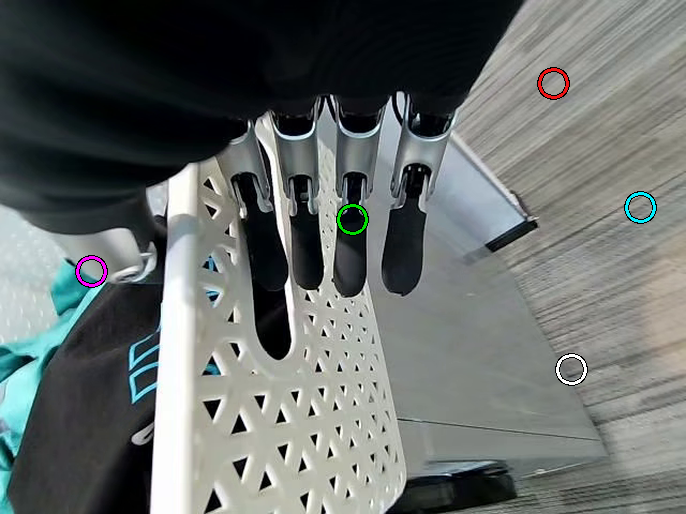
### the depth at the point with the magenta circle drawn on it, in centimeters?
8.6

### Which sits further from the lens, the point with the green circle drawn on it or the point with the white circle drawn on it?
point with the white circle drawn on it

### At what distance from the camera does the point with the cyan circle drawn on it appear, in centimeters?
77.4

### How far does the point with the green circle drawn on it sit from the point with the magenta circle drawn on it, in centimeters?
8.2

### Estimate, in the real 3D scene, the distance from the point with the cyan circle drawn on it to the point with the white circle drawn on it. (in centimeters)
40.9

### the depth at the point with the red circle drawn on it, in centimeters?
103.0

